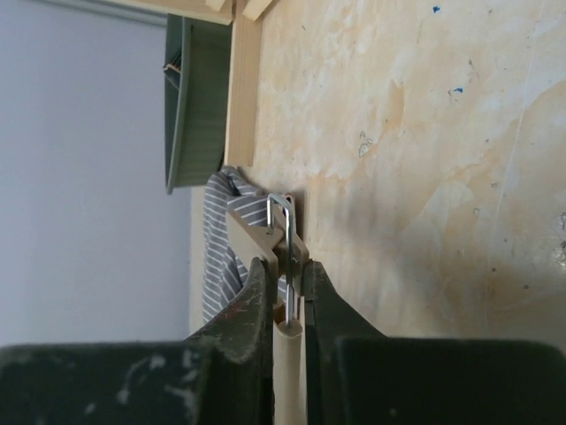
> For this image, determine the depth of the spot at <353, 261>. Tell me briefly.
In this image, the depth of the spot at <353, 261> is roughly 182 mm.
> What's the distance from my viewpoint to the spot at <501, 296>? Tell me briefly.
From the viewpoint of this photo, the spot at <501, 296> is 104 mm away.
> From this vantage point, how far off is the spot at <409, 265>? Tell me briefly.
The depth of the spot at <409, 265> is 142 mm.
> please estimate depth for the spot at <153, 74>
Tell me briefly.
In camera coordinates, the spot at <153, 74> has a depth of 827 mm.
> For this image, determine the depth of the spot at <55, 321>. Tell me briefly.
The range from the camera to the spot at <55, 321> is 740 mm.
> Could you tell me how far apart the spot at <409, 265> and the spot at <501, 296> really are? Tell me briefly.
The distance separating the spot at <409, 265> and the spot at <501, 296> is roughly 41 mm.
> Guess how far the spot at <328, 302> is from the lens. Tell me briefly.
Relative to the camera, the spot at <328, 302> sits at a depth of 97 mm.
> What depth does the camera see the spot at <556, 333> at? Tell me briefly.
The spot at <556, 333> is at a depth of 89 mm.
